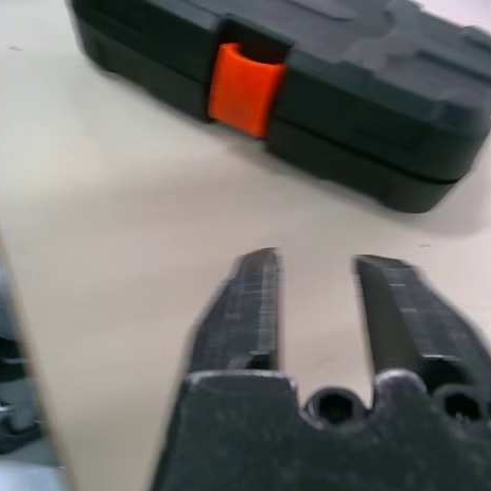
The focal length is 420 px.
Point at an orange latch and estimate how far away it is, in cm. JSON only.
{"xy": [246, 84], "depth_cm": 19.7}
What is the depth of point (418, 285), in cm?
8.5
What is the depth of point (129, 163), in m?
0.21
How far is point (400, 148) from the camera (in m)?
0.20
